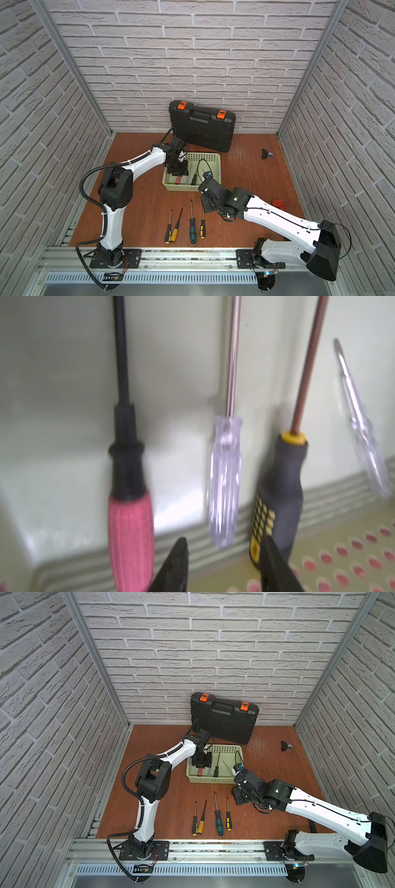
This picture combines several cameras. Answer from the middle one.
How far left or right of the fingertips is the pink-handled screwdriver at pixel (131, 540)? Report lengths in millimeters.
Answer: left by 48 mm
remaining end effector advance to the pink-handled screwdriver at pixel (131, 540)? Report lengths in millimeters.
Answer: approximately 11 mm
